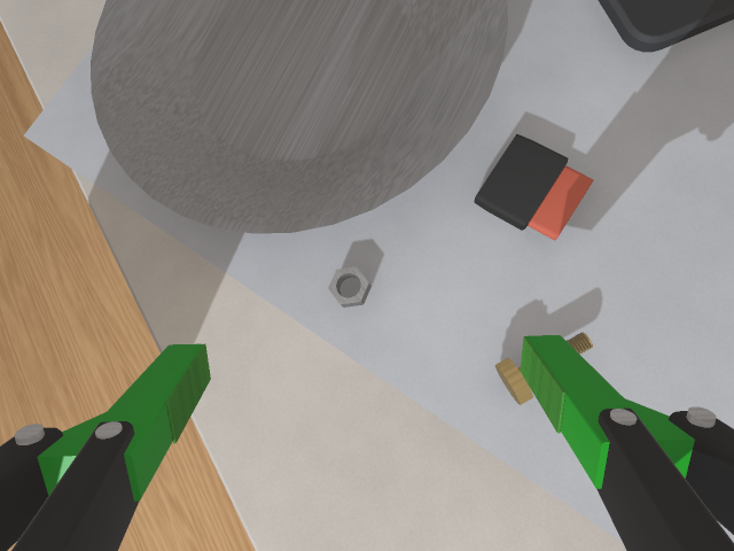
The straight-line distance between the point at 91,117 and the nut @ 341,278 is 137 mm.
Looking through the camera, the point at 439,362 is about 168 mm away.
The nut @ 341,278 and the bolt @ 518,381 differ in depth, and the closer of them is the bolt.
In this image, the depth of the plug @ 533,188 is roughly 169 mm.
